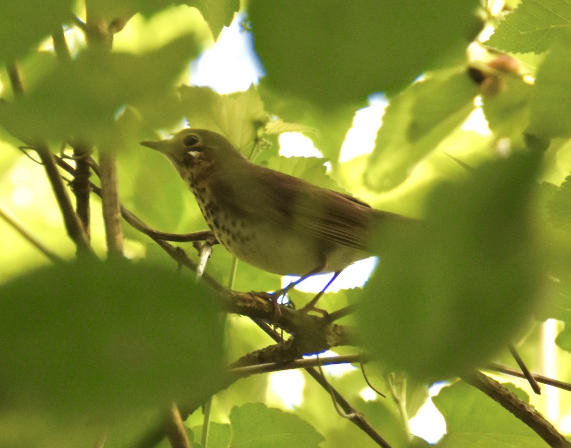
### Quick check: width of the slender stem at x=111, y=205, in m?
0.009m

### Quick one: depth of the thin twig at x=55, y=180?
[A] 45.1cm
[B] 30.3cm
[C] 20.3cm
A

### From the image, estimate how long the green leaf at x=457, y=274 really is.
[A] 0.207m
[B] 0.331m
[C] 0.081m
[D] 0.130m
C

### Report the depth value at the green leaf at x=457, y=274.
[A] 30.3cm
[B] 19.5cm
A

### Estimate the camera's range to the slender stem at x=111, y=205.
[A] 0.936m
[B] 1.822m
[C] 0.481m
C

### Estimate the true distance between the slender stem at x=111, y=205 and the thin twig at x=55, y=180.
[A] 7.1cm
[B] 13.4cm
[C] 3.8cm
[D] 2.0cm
C

